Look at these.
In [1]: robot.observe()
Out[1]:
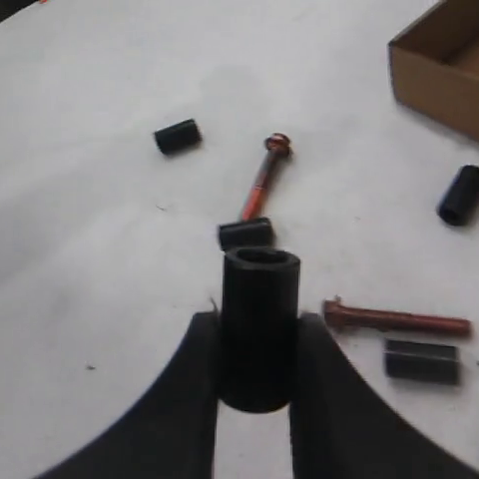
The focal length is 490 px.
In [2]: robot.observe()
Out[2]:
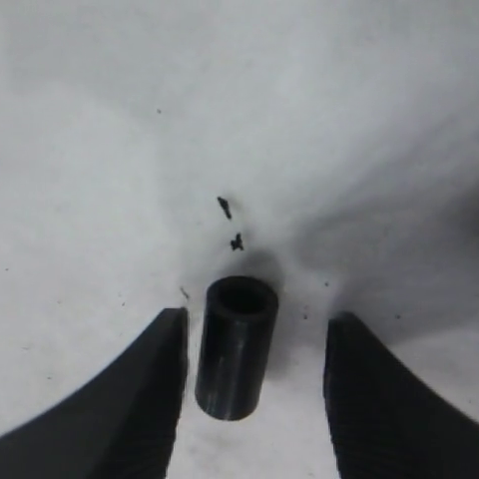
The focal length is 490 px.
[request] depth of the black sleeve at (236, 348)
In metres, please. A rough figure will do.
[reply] The camera is 0.12m from the black sleeve at (236, 348).
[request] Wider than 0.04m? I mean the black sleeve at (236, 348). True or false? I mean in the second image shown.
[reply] False.
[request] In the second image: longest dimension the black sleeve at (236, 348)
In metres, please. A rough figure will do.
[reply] That's around 0.04m.
